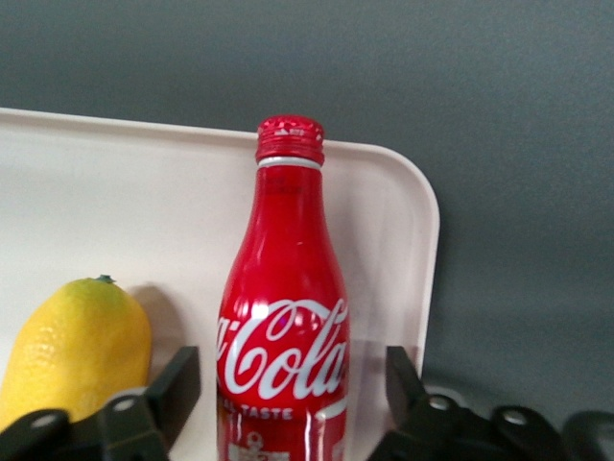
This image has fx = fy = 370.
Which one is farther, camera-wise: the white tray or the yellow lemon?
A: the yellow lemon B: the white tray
B: the white tray
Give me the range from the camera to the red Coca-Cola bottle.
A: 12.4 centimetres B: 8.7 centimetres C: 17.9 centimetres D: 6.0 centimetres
A: 12.4 centimetres
